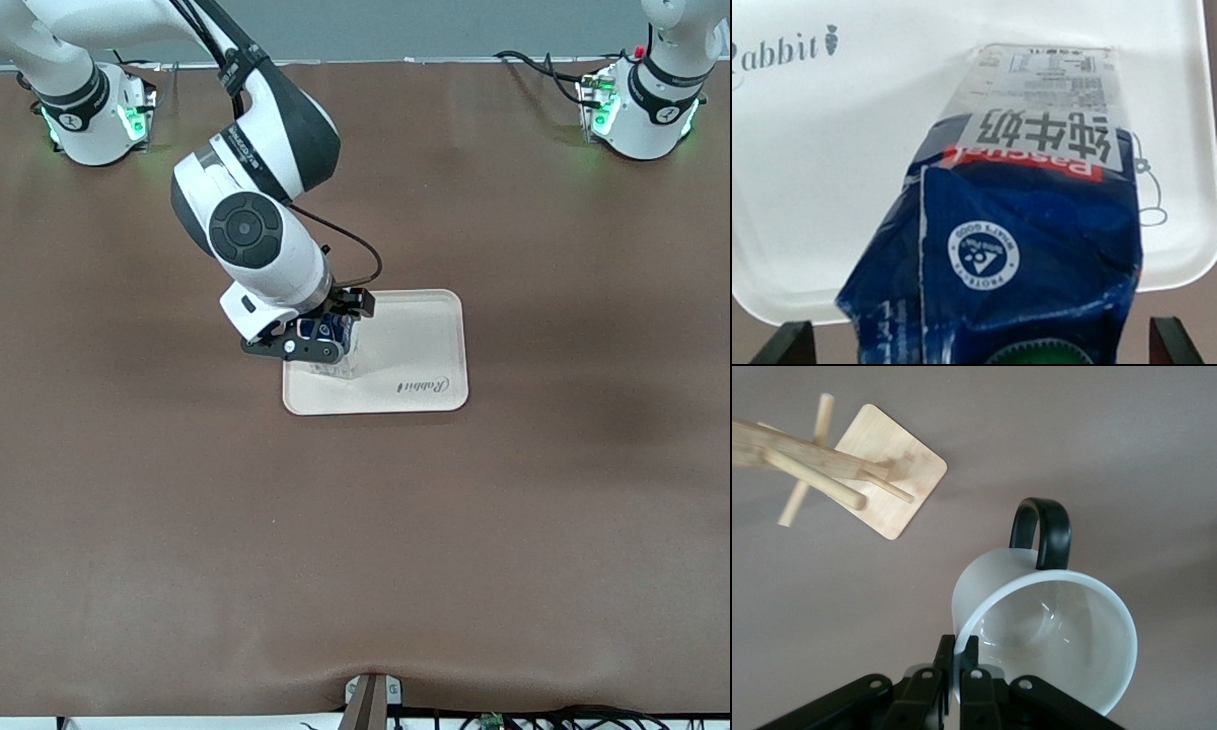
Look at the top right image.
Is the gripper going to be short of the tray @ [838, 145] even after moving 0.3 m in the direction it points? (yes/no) no
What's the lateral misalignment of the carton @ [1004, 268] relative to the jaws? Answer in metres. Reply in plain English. It's 0.007 m to the right.
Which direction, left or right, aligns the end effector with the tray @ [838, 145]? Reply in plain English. That's left.
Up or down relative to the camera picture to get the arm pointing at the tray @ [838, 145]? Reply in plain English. Up.
